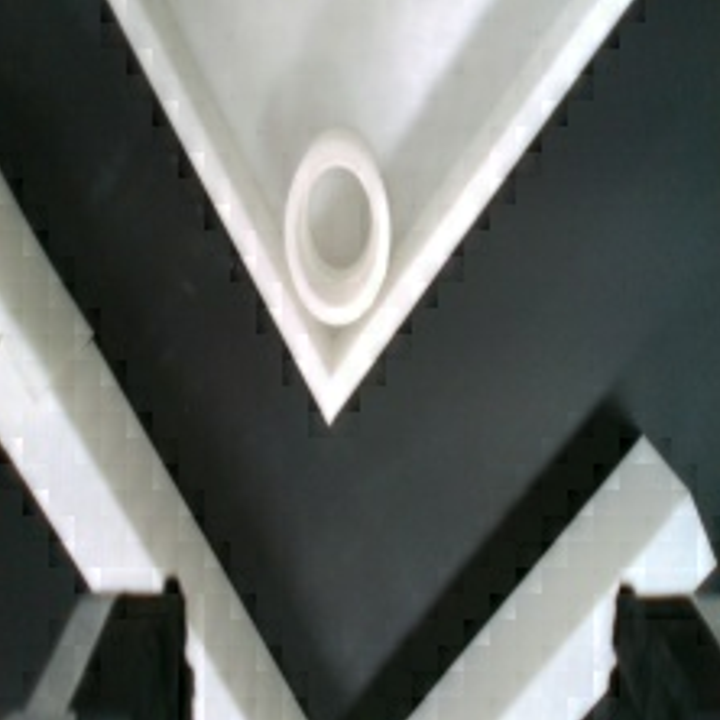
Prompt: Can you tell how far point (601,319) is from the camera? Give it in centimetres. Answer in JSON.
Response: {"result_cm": 19.3}

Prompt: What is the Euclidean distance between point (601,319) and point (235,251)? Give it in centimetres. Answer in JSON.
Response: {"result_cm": 13.7}

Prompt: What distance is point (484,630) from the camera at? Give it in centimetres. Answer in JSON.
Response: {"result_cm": 21.1}

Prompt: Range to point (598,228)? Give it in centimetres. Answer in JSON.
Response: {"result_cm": 18.7}

